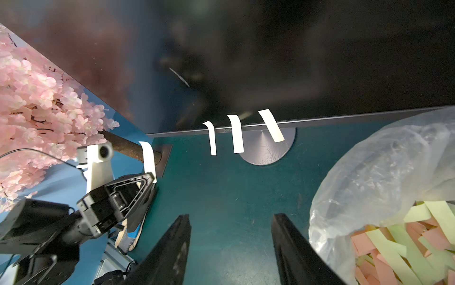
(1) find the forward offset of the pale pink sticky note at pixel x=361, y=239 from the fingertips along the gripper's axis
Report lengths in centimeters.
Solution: ~8.3 cm
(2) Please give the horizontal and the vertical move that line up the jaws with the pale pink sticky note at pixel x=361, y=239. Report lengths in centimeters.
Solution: 19.4 cm right, 14.4 cm down
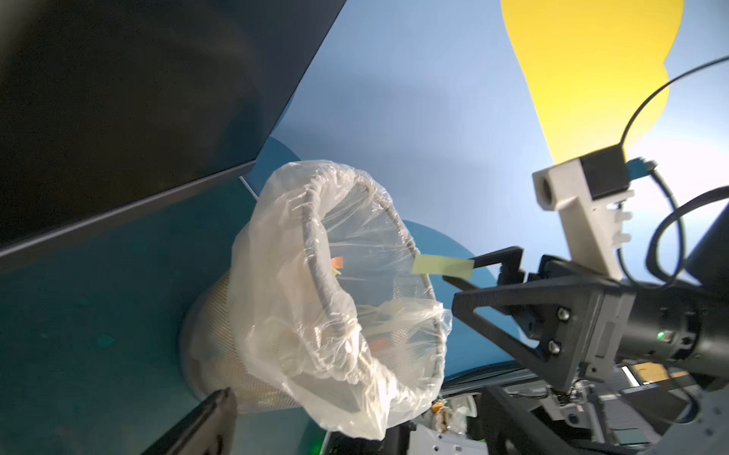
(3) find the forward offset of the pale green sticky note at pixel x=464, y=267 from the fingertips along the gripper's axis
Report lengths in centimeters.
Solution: ~15.7 cm
